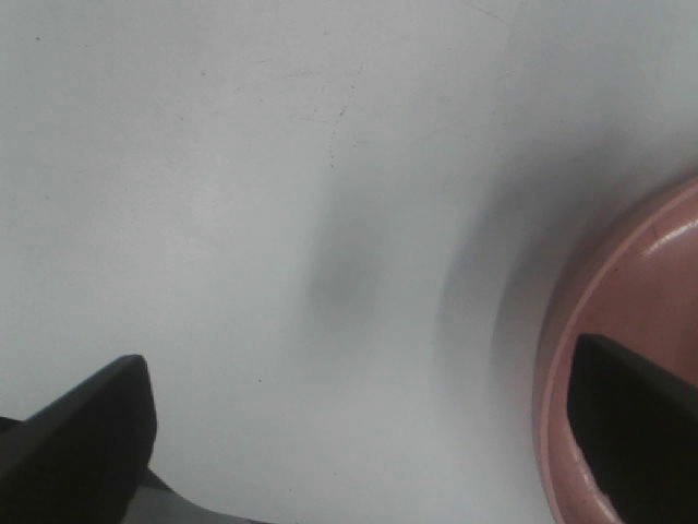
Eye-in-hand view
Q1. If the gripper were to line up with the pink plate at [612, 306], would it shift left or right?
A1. right

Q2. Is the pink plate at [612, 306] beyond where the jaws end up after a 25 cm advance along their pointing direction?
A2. no

